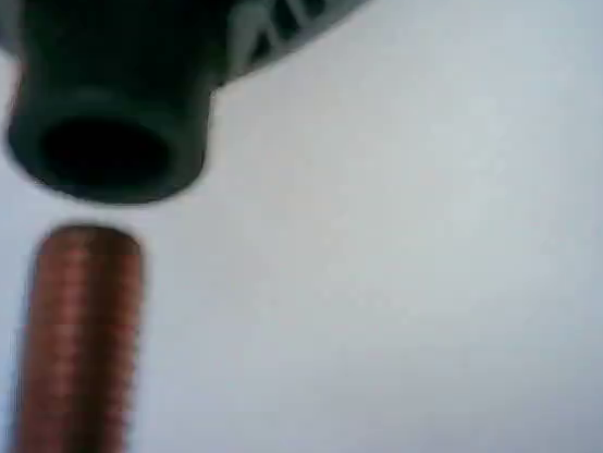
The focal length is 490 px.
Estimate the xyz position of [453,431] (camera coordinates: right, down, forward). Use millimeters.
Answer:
(62, 83, 204)

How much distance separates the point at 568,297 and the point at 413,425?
0.10m

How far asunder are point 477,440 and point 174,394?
123 millimetres

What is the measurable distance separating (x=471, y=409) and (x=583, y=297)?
0.258 ft

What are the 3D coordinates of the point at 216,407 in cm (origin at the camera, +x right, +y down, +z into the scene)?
(-3.4, 7.2, 19.9)

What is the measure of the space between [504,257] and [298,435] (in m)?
0.12

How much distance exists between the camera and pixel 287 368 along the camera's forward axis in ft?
0.69

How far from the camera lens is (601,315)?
9.12 inches

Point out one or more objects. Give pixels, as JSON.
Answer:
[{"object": "held sleeve", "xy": [106, 122]}]

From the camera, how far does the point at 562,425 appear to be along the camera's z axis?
0.21 m

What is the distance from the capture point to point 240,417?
198 millimetres

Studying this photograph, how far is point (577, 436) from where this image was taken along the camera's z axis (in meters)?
0.21

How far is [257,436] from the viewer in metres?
0.20

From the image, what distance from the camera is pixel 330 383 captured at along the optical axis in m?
0.21

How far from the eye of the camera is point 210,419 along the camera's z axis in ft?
0.64
